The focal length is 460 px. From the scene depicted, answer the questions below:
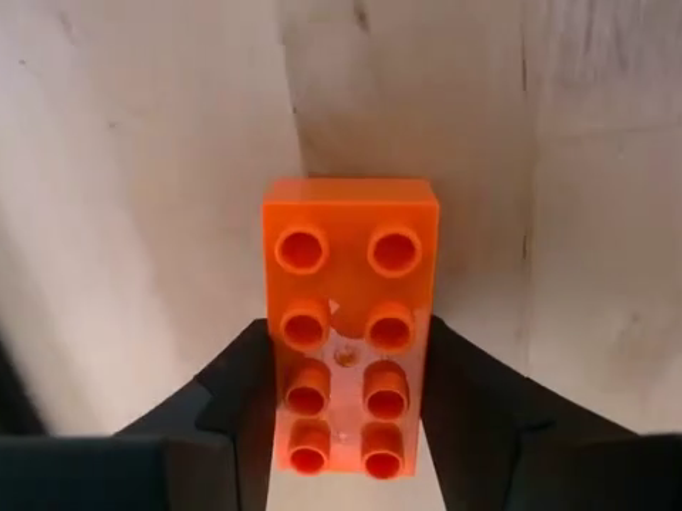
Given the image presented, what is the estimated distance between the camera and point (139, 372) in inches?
4.80

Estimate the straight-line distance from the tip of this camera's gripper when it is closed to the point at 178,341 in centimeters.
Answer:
4.5

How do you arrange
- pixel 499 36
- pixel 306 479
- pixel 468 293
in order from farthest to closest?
pixel 306 479 > pixel 468 293 > pixel 499 36

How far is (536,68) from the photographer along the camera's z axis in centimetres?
7.7

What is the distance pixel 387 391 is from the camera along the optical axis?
8.4cm

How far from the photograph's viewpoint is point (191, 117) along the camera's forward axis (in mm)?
89

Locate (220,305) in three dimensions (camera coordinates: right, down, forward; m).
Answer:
(-0.029, 0.012, 0.108)

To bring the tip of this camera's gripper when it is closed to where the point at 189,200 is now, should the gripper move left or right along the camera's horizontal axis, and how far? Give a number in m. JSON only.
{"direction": "left", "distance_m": 0.036}

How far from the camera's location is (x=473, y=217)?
3.52 inches

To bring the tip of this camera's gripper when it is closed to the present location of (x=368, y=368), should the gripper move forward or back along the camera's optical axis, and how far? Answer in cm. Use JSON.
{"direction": "back", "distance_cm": 2.4}

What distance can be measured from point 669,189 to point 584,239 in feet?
0.050

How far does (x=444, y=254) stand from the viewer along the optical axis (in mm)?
94

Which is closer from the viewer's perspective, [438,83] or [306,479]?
[438,83]

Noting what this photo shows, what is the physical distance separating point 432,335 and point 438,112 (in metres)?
0.042

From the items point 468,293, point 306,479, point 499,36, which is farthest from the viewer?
point 306,479

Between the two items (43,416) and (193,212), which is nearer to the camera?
(193,212)

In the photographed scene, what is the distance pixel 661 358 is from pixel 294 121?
0.284ft

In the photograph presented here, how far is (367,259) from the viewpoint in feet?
0.257

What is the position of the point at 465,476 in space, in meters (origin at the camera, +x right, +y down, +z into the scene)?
(0.021, 0.037, 0.077)

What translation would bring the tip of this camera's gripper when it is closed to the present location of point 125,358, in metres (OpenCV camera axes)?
(-0.061, 0.008, 0.011)

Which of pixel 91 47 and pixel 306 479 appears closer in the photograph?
pixel 91 47

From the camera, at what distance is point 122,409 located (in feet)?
0.426

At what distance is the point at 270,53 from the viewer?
8.2cm

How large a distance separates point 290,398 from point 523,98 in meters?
0.067

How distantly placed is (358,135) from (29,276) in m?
0.092

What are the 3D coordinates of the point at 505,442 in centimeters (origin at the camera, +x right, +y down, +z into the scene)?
(2.2, 2.6, 6.4)
